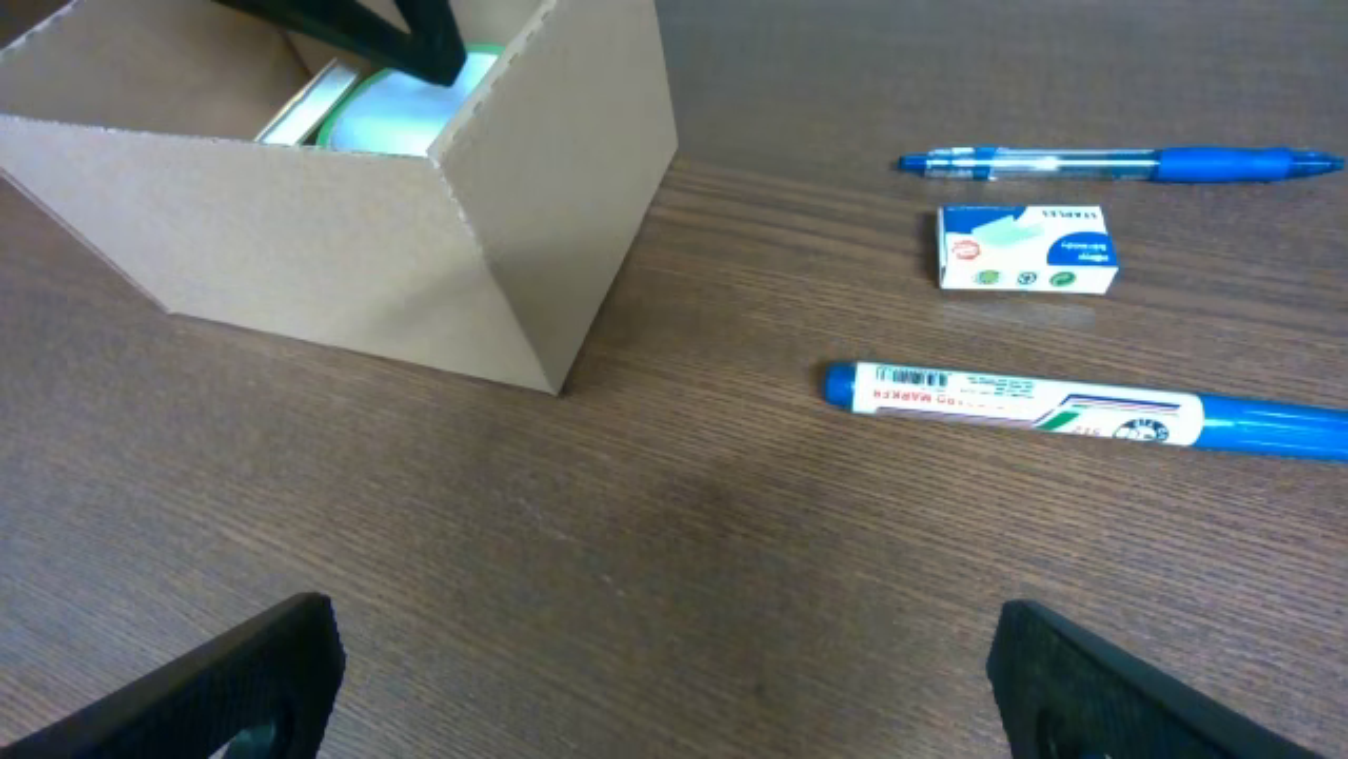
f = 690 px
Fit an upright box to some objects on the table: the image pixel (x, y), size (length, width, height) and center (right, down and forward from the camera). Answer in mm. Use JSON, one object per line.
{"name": "white blue eraser", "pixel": [1054, 249], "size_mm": [53, 29, 16], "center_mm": [117, -42, 233]}

